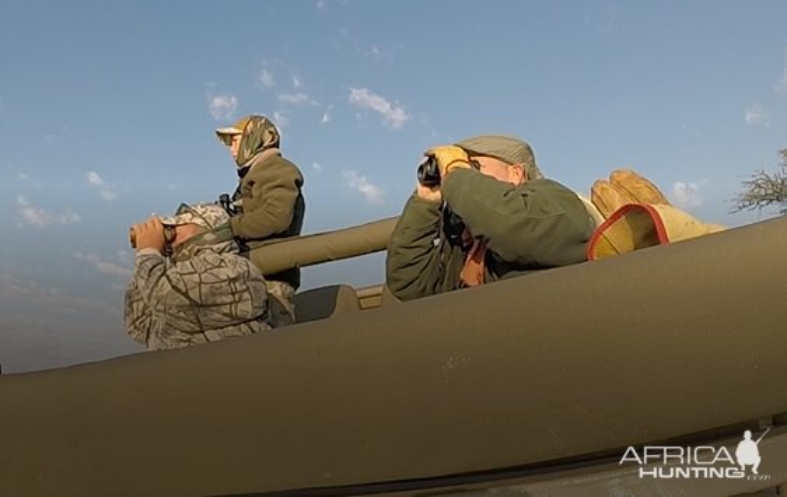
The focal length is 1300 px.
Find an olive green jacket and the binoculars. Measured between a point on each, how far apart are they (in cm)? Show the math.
Olive green jacket: pixel (492, 220), depth ≈ 355.8 cm
Binoculars: pixel (165, 235), depth ≈ 443.2 cm
Difference in the image plane ≈ 104.5 cm
Depth difference = 443.2 − 355.8 = 87.4 cm
Straight-line distance = √(difference in the image plane² + depth difference²) = √(104.5² + 87.4²) = 136.2 cm
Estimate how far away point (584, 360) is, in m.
2.873
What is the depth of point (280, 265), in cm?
531.0
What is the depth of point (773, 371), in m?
2.841
